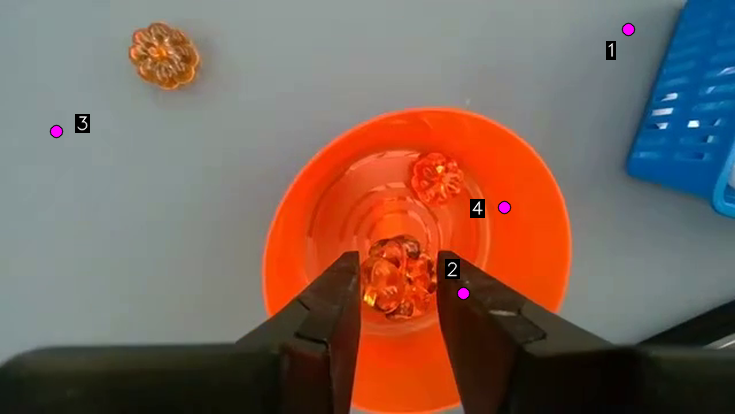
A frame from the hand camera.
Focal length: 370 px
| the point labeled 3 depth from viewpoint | 14.6 cm. |
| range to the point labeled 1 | 17.7 cm. |
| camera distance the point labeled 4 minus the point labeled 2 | 8.0 cm. |
